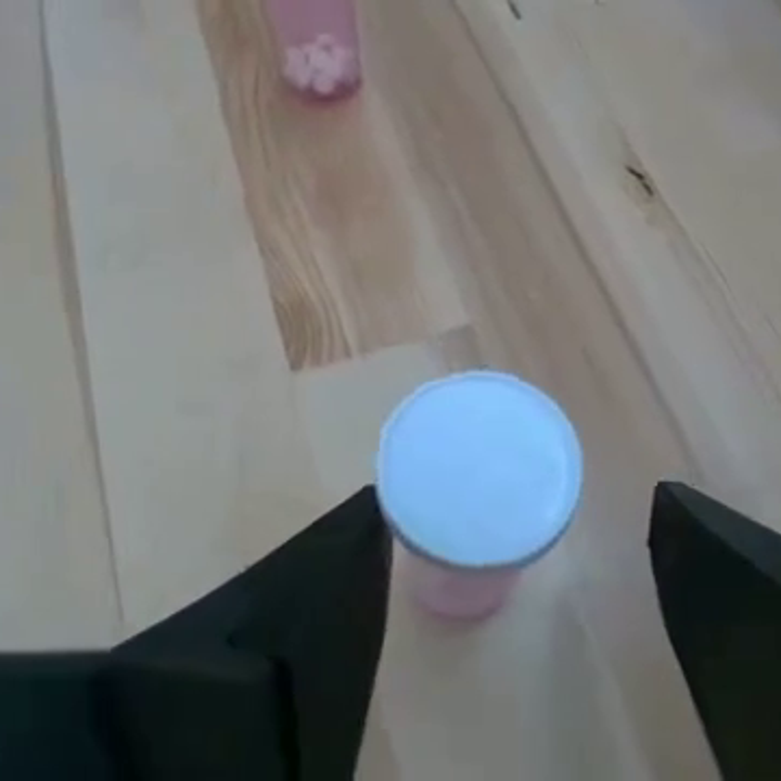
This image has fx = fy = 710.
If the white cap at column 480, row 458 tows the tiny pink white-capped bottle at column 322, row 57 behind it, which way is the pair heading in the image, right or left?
right
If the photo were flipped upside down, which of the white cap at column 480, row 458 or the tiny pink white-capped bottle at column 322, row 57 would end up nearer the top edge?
the white cap
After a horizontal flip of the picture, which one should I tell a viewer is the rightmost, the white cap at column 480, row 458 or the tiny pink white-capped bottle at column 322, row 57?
the tiny pink white-capped bottle
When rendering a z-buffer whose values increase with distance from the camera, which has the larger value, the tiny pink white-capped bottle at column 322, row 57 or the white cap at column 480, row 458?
the tiny pink white-capped bottle
